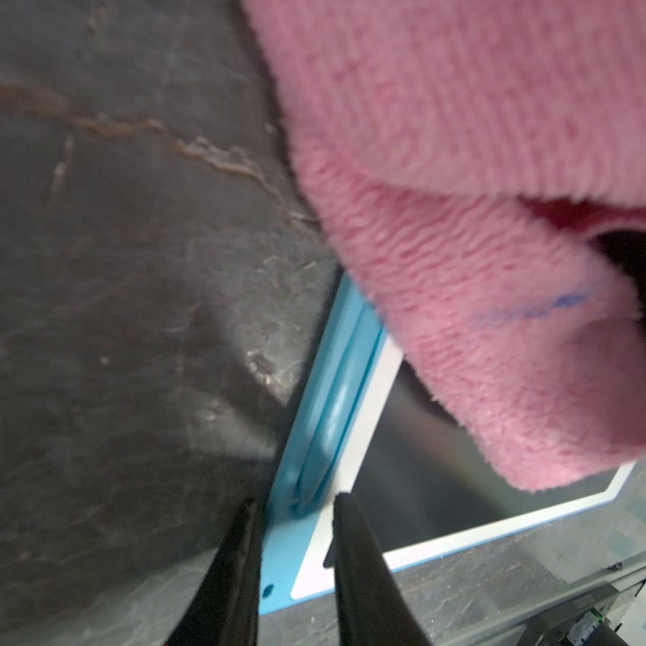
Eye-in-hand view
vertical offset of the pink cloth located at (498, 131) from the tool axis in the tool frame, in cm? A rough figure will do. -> Up by 9 cm
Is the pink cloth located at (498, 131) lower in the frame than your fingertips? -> No
